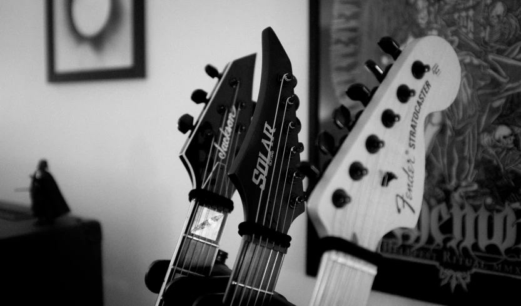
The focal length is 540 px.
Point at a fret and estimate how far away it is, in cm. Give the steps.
Pixel: (251, 288)
Opposite edges: (231, 282), (273, 293)
Span in the image = √((273 − 231)² + (293 − 282)²) = 43 px
True span ≈ 4.0 cm
Depth = focal length × true span ÷ span in the image = 540 × 4.0 ÷ 43 = 50.2 cm
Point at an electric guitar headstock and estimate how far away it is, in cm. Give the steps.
Pixel: (386, 147)
Opposite edges: (343, 238), (435, 36)
Span in the image = √((435 − 343)² + (238 − 36)²) = 222 px
True span ≈ 19.1 cm
Depth = focal length × true span ÷ span in the image = 540 × 19.1 ÷ 222 = 46.5 cm
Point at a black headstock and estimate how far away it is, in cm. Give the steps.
Pixel: (273, 145)
Opposite edges: (269, 226), (274, 33)
Span in the image = √((274 − 269)² + (226 − 33)²) = 193 px
True span ≈ 18.2 cm
Depth = focal length × true span ÷ span in the image = 540 × 18.2 ÷ 193 = 50.9 cm
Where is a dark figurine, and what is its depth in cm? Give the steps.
Pixel: (45, 196)
Opposite edges: (40, 160), (51, 222)
Span in the image = √((51 − 40)² + (222 − 160)²) = 63 px
True span ≈ 10.1 cm
Depth = focal length × true span ÷ span in the image = 540 × 10.1 ÷ 63 = 86.6 cm
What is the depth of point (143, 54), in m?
0.907
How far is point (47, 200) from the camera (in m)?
0.871
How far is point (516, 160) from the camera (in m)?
0.607
